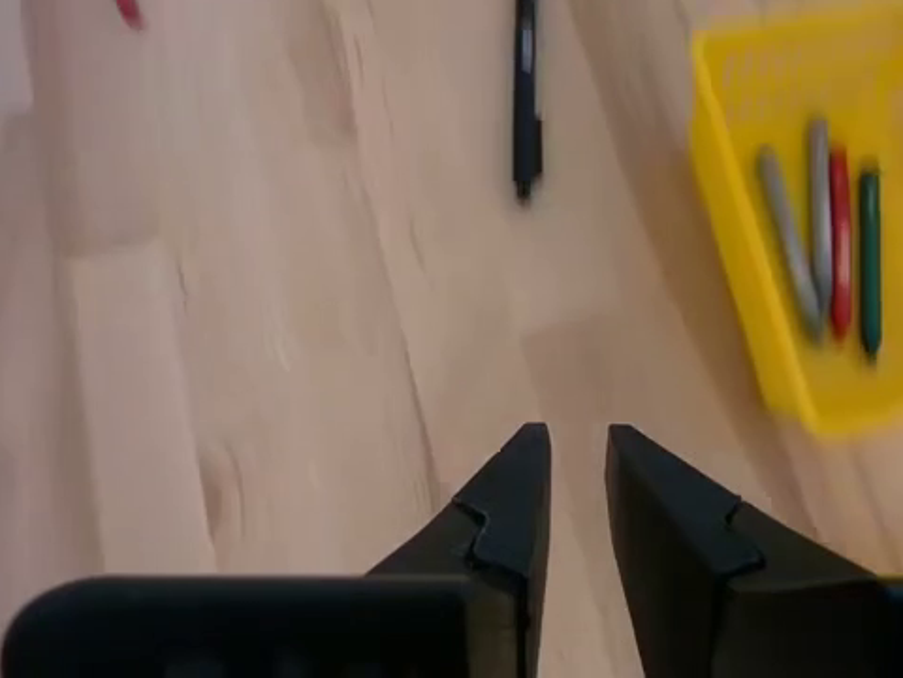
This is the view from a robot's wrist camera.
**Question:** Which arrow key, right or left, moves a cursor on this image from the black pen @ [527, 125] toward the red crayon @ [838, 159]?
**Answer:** right

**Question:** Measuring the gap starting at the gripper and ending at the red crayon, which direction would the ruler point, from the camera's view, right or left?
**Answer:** right

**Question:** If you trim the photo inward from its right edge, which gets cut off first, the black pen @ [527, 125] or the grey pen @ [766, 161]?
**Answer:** the grey pen

